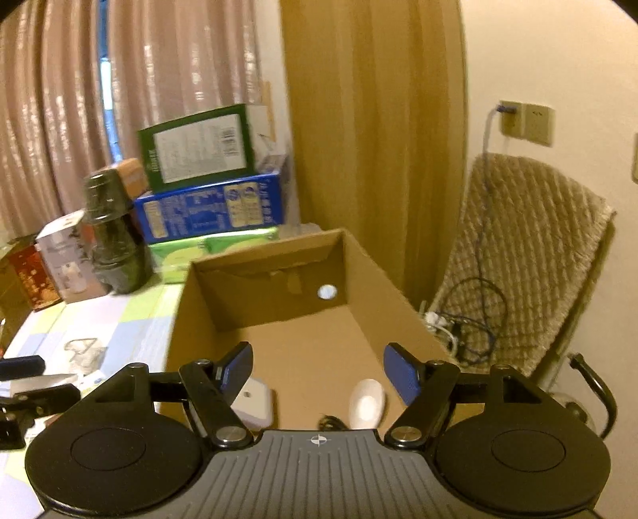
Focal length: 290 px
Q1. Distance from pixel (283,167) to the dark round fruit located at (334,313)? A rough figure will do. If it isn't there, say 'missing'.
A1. missing

Q2. What's farther from the viewpoint: pixel (125,292) or pixel (109,120)?
A2. It's pixel (109,120).

